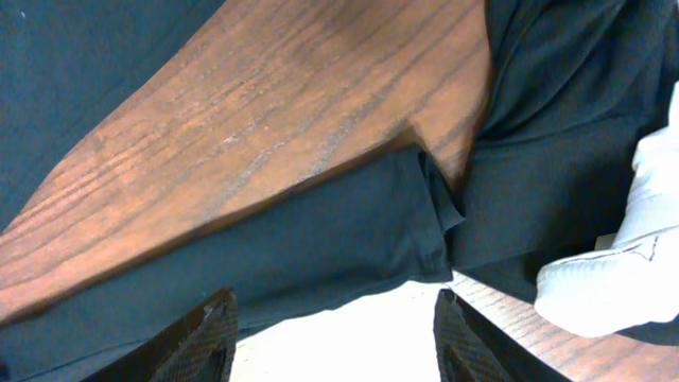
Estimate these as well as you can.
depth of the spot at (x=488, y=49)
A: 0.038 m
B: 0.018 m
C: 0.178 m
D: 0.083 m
C
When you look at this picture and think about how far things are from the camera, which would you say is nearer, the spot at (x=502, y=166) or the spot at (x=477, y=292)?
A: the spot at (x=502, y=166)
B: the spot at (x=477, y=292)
A
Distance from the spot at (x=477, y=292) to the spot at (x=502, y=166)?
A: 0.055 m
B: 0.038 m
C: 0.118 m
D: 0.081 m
D
